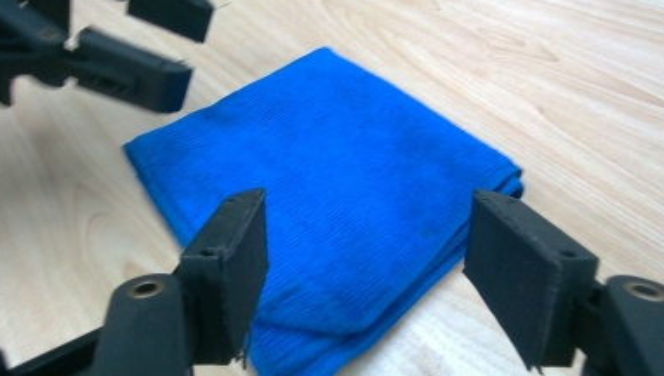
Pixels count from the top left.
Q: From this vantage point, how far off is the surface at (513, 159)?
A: 8.1 inches
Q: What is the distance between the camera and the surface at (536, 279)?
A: 2.8 inches
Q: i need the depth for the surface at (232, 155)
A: 7.8 inches
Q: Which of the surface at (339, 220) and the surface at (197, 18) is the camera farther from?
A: The surface at (197, 18)
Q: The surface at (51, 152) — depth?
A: 9.5 inches
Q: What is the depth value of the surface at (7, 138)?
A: 10.0 inches
